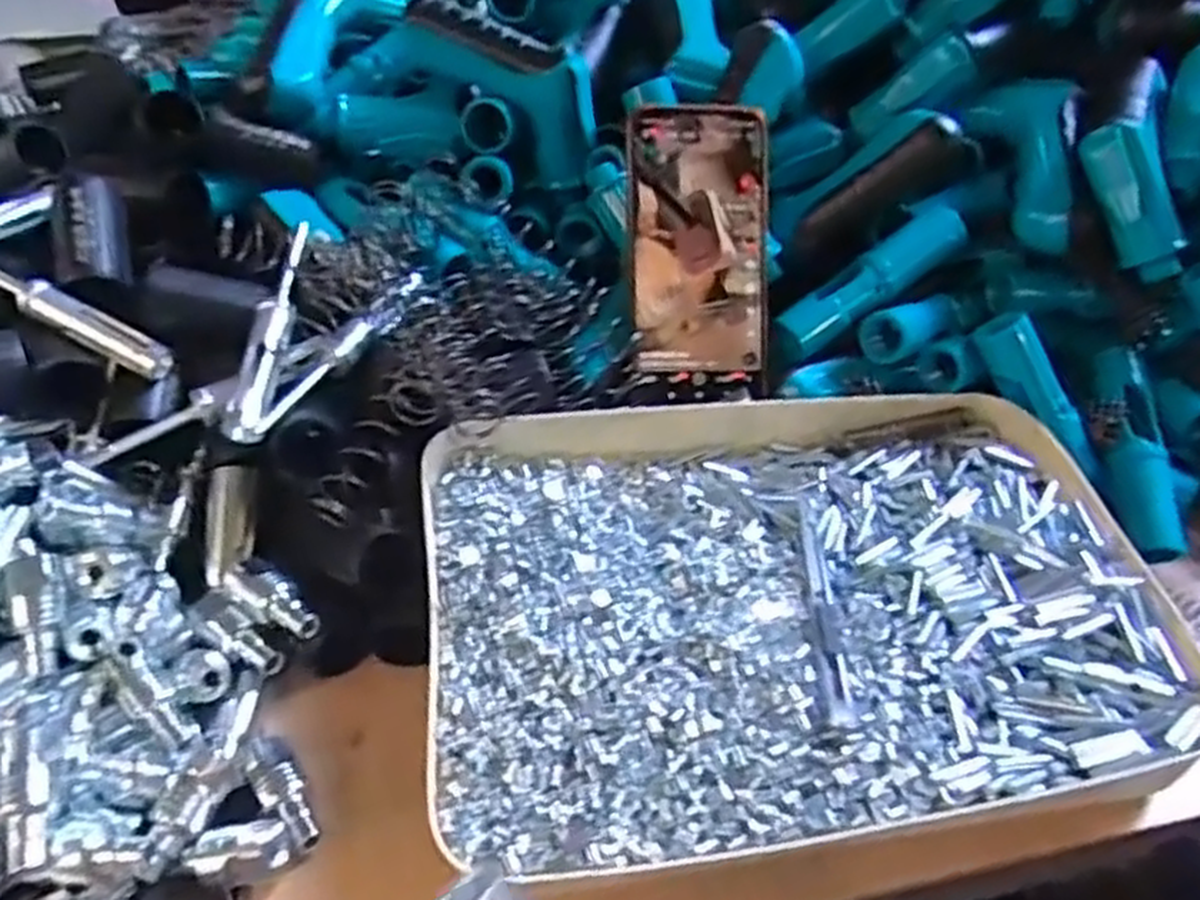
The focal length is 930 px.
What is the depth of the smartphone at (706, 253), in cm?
51.3
